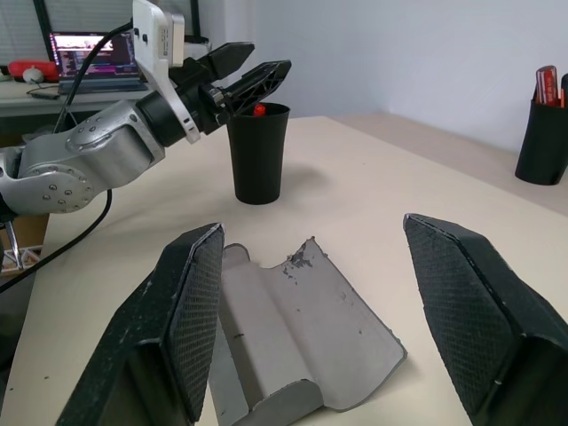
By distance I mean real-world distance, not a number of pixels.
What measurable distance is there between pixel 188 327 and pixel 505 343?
2.26 inches

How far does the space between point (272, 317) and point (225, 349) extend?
0.052 m

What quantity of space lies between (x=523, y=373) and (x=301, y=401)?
0.156m

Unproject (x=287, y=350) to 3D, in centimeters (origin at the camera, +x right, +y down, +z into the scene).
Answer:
(0.3, 9.3, 23.4)

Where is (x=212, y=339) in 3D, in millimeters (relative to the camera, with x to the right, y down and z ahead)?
(-17, 31, 85)

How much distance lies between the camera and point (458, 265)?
74 mm

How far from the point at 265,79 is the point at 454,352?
288mm

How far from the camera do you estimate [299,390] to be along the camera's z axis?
187 millimetres

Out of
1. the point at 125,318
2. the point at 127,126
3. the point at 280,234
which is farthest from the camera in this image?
the point at 280,234

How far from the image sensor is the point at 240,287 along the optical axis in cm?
28.6

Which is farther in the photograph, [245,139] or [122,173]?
[245,139]

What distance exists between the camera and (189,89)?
0.305 meters

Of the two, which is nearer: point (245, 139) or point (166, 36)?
point (166, 36)

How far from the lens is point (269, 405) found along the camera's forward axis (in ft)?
0.596

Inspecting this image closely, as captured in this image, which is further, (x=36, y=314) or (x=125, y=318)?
(x=36, y=314)

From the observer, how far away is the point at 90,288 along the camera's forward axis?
11.78 inches

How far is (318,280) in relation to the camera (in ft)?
0.961

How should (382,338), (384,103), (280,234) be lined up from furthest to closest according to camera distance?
(384,103)
(280,234)
(382,338)

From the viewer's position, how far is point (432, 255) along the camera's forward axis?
3.37 inches

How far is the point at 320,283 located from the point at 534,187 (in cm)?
43.0

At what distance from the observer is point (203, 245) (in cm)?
8.3

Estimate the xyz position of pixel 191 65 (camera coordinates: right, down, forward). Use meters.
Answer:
(-0.081, -0.130, 0.311)

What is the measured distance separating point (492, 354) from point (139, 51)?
30.6 centimetres
